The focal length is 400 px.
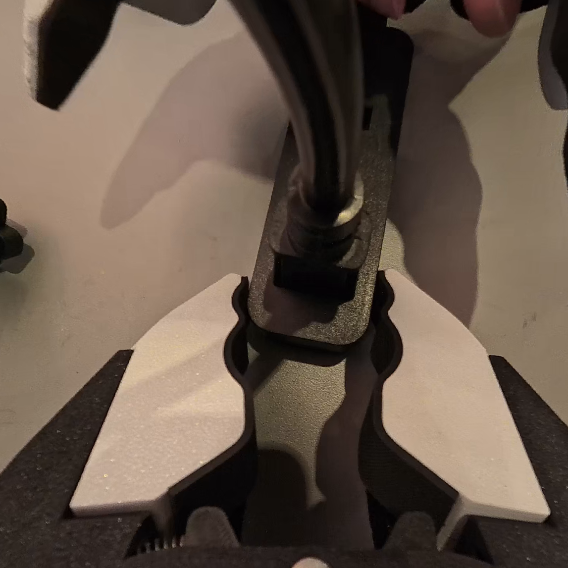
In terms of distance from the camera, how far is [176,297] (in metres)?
0.151

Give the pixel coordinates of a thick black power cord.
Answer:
(303, 44)

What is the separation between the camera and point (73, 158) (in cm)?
17.0

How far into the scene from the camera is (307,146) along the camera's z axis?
56 mm

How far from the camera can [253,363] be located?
0.465ft

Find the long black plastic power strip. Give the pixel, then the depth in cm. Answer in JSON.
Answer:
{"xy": [306, 321], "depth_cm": 12.0}

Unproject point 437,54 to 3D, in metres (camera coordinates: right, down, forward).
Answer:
(0.067, -0.098, 0.172)

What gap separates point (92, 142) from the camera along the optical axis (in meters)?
0.171

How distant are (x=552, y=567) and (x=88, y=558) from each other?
64mm

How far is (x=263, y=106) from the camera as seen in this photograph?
17.1cm

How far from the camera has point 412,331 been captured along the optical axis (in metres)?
0.096

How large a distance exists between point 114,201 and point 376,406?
0.436 feet

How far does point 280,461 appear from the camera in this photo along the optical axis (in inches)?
5.19

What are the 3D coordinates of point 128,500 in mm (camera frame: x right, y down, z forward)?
(-24, 34, 62)

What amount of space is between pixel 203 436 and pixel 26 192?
141mm
